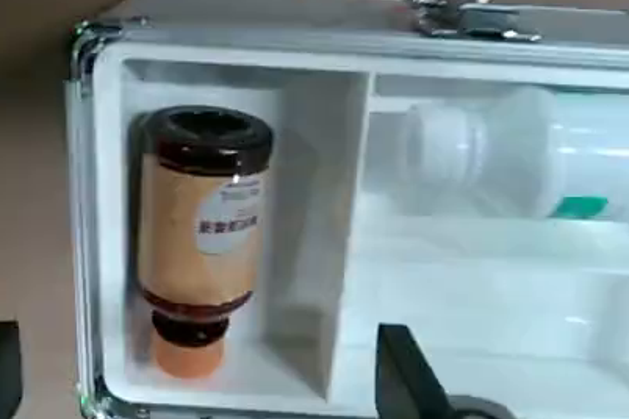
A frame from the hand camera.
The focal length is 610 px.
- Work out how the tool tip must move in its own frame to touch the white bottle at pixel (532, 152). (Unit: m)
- right by 0.101m; up by 0.041m; forward by 0.040m
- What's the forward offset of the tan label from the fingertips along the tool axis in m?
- about 0.044m
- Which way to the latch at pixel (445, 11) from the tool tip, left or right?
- right
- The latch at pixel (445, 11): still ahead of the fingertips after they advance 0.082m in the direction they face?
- no
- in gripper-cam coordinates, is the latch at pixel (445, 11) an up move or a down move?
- up
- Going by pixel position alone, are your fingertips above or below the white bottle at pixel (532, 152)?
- below
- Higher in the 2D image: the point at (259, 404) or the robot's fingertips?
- the robot's fingertips
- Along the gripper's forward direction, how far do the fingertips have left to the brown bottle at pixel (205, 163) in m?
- about 0.041m
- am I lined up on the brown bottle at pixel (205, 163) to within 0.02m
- no
